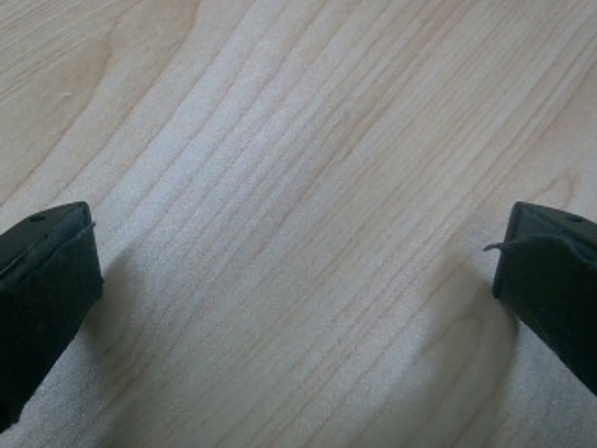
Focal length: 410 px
Operator: Point 541,204 — depth, in m? Reply in plain English.
Robot: From the viewpoint of this photo, point 541,204 is 0.111 m away.
Operator: What is the true 3D distance from point 551,193 to point 500,183, in m? Reply in plain English.
Robot: Going straight from point 551,193 to point 500,183 covers 0.013 m.
Operator: What's the range from the camera to point 325,168, in m? Reply in plain English.
Robot: The depth of point 325,168 is 0.110 m.
